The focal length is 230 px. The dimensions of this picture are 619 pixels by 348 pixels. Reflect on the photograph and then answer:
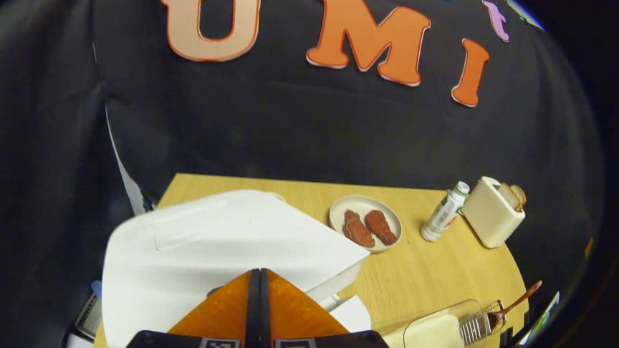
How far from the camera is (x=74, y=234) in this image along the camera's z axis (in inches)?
15.39

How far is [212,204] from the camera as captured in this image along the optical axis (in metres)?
0.256

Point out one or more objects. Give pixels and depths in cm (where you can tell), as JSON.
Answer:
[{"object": "spoon", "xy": [519, 301]}, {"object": "white rice cooker", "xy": [202, 245], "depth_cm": 19.2}]

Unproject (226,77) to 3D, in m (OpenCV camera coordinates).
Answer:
(-0.219, -0.314, 0.564)

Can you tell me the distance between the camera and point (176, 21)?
17.01 inches

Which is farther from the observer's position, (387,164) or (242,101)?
(387,164)

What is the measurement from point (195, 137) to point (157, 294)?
0.650m

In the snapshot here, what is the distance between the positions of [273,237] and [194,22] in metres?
0.658

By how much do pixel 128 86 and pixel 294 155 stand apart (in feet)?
2.011

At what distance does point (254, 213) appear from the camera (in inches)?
9.91

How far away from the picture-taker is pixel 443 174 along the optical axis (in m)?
0.809

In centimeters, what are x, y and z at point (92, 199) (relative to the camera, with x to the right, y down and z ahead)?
(-70.4, 9.3, 49.9)

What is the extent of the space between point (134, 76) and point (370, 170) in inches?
34.03

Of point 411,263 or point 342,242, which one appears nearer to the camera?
point 342,242

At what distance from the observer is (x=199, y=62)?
0.527 metres

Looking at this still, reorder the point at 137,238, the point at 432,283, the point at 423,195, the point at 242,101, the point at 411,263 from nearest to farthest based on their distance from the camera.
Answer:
the point at 137,238 → the point at 432,283 → the point at 411,263 → the point at 242,101 → the point at 423,195

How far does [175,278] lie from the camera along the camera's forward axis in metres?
0.148

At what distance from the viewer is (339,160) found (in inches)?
29.50
